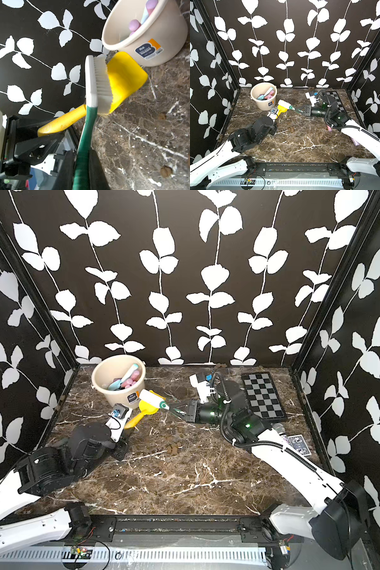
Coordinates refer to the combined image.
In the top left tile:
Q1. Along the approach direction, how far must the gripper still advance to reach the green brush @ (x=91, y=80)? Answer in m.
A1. 0.066 m

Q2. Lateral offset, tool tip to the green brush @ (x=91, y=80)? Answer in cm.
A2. 1.2 cm right

